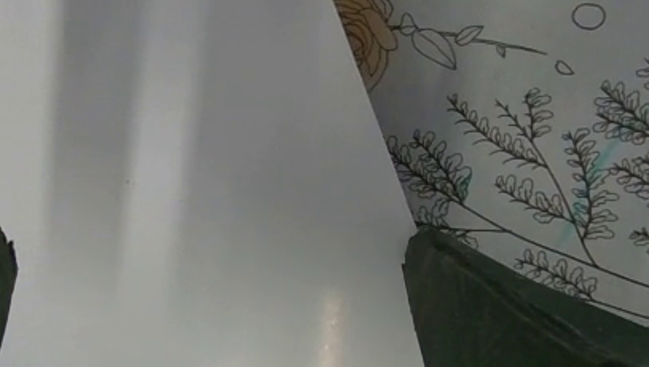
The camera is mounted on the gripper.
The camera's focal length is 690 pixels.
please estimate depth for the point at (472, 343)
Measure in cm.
about 11.7 cm
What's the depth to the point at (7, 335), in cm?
about 20.7 cm
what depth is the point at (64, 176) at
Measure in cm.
about 18.8 cm
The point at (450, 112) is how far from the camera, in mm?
about 167 mm
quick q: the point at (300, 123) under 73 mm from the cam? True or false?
false
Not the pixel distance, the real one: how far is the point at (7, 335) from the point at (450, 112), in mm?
about 150 mm
